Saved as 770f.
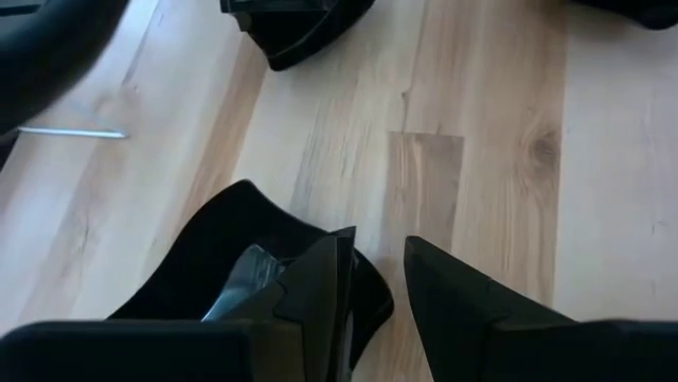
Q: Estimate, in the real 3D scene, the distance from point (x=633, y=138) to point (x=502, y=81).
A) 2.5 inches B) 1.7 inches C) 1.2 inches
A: A
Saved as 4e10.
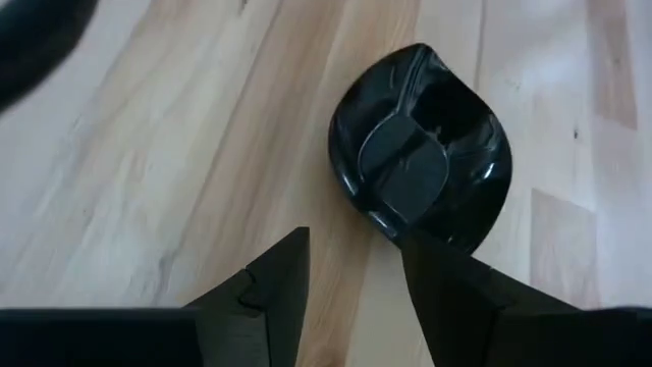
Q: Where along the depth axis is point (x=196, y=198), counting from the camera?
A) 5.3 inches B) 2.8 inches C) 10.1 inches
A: A
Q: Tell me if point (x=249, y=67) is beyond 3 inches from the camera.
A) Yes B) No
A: A
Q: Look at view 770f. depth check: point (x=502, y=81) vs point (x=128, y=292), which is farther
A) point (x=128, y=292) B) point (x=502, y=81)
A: A
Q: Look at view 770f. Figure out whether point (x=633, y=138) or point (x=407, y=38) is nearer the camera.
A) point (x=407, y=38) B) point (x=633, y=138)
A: B
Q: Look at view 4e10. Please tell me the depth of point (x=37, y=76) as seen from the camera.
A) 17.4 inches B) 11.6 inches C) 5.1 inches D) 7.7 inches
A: C
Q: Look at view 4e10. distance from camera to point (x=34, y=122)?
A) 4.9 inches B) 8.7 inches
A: A
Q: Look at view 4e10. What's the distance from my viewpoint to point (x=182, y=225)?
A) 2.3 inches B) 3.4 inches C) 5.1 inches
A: C
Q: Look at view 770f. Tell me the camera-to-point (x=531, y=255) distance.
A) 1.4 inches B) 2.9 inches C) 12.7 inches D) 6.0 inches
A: D
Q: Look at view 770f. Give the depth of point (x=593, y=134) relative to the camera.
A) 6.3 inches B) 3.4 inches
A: A
